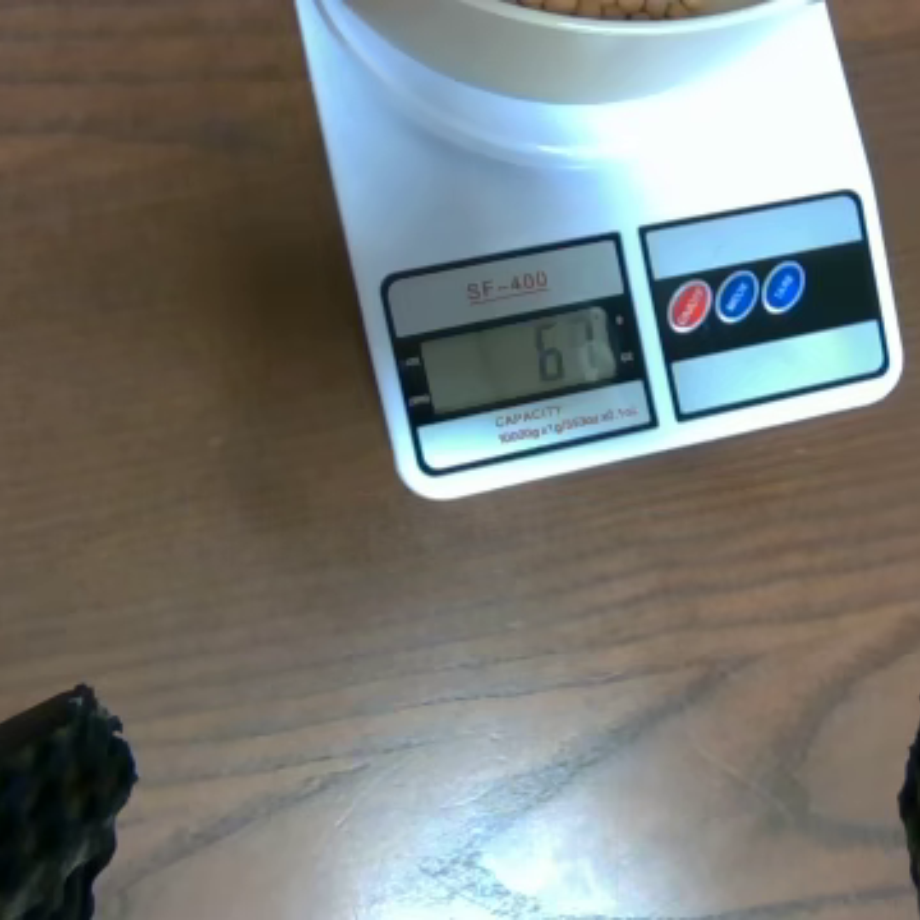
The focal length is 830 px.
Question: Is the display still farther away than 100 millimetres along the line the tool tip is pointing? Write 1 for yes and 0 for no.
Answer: 1

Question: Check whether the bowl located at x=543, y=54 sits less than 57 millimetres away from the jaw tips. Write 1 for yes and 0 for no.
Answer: 0

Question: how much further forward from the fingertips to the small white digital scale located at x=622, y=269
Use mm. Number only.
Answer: 159

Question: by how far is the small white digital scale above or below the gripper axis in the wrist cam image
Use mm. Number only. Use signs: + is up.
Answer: 19

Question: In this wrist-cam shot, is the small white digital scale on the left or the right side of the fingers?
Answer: right

